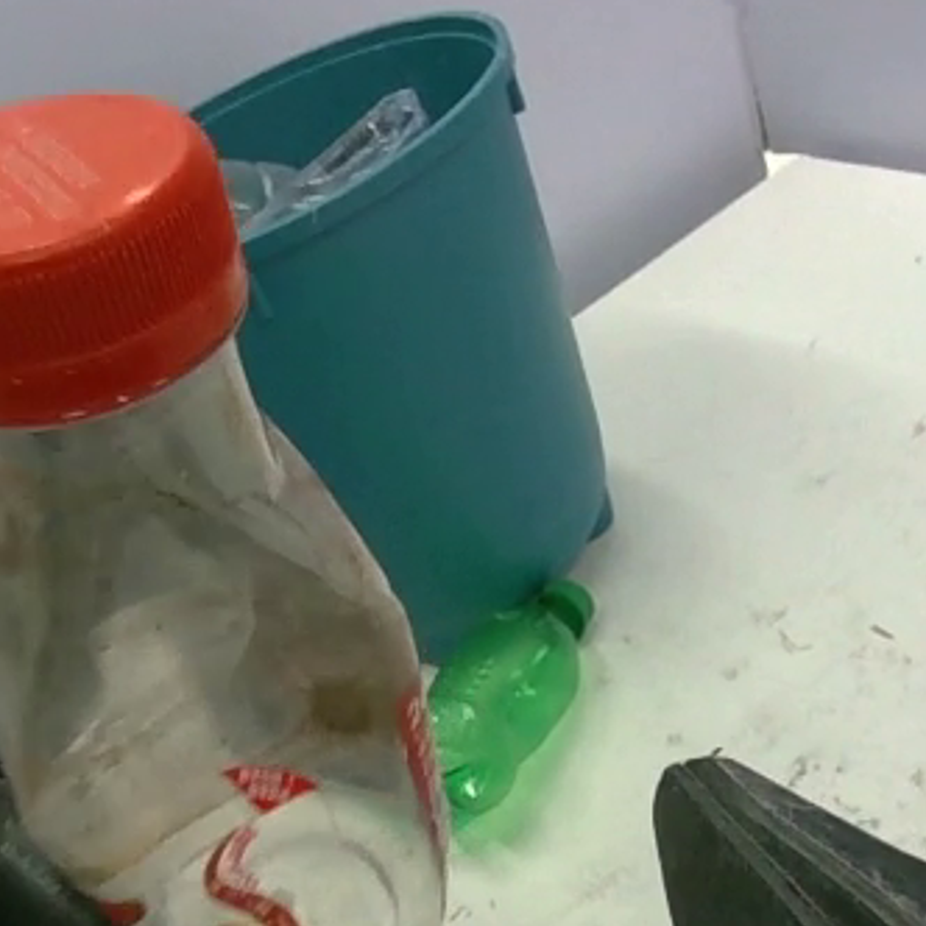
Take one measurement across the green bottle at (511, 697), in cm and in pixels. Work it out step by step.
Real span ≈ 5.8 cm
Edges: (453, 656), (553, 727)
Span in pixels = √((553 - 453)² + (727 - 656)²) = 123 px
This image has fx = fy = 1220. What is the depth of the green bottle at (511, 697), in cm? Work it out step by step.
Depth = focal length · real span / span in pixels = 1220 · 5.8 / 123 = 57.5 cm
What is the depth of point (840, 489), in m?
0.65
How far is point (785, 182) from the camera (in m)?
0.91
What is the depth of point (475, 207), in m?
0.51
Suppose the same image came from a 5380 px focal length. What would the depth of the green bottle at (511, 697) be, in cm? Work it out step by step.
Depth = focal length · real span / span in pixels = 5380 · 5.8 / 123 = 253.7 cm
